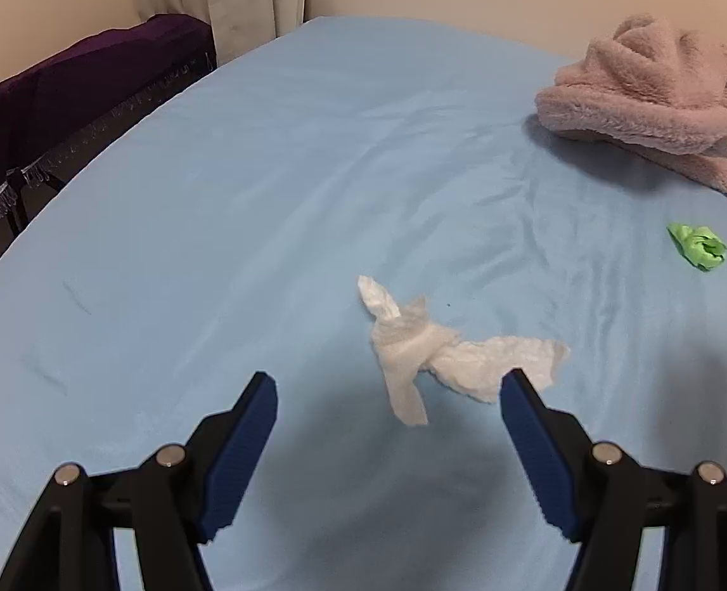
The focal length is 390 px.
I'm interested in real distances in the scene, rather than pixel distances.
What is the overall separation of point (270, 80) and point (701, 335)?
0.570 m

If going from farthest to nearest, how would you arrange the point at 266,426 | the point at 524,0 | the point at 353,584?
the point at 524,0 > the point at 353,584 > the point at 266,426

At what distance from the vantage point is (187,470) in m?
0.074

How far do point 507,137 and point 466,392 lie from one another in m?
0.275

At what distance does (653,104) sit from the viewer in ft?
0.695

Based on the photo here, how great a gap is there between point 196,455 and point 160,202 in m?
0.327

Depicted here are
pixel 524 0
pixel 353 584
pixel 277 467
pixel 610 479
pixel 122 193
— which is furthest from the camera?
pixel 524 0

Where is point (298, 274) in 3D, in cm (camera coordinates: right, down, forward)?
(-4.6, -1.5, 27.3)

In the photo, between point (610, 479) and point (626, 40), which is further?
point (626, 40)

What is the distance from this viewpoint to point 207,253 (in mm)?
291

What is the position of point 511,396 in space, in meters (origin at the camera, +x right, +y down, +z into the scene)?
(0.043, 0.030, 0.106)

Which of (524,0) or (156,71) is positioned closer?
(524,0)

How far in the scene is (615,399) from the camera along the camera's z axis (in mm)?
202

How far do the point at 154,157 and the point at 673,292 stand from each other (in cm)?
53.6

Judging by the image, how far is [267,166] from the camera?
0.348 metres

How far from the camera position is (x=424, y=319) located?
0.209m

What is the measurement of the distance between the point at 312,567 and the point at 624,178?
41.7cm

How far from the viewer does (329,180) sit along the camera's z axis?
32.9 cm

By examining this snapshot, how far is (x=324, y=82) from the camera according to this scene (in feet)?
1.471

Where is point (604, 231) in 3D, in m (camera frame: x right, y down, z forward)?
(0.202, -0.053, 0.278)

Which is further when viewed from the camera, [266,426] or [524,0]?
[524,0]

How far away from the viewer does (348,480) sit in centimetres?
19.3

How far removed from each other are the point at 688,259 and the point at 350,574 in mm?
354
